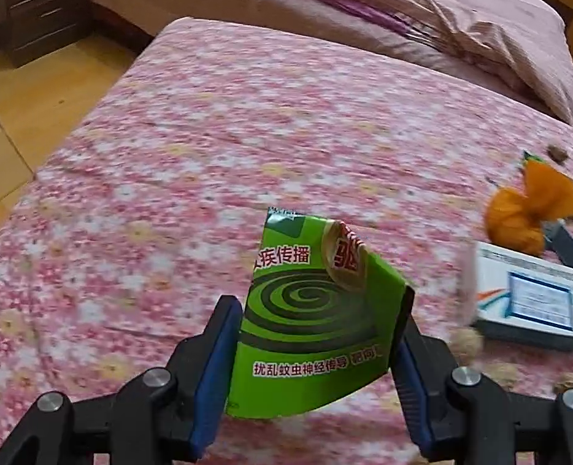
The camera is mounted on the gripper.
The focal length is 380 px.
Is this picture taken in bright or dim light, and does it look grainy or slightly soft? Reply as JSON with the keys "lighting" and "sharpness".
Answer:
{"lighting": "fairly even, moderate light", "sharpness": "slightly soft"}
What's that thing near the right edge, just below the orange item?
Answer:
A small white and blue box
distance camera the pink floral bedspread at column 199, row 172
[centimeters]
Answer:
21.6 centimeters.
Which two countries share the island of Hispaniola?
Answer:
Haiti and the Dominican Republic share the island of Hispaniola.
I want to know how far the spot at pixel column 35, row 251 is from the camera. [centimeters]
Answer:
16.4 centimeters.
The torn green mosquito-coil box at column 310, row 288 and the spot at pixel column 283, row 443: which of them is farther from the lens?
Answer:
The spot at pixel column 283, row 443.
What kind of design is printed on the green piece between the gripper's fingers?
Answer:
It has a dark spiral printed on it, with lines of small lettering above and below.
